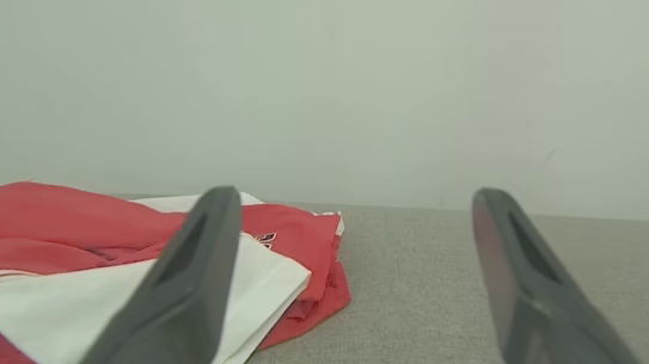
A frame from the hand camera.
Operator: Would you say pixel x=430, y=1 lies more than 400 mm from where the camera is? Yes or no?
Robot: yes
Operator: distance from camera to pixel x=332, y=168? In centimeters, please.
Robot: I'd say 69.0 cm.
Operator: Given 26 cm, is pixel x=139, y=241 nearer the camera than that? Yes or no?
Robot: no
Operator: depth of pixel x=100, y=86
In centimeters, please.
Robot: About 66.1 cm.
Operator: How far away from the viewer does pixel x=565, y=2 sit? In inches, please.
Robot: 24.4 in.
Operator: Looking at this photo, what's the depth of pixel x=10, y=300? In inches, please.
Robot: Approximately 10.2 in.
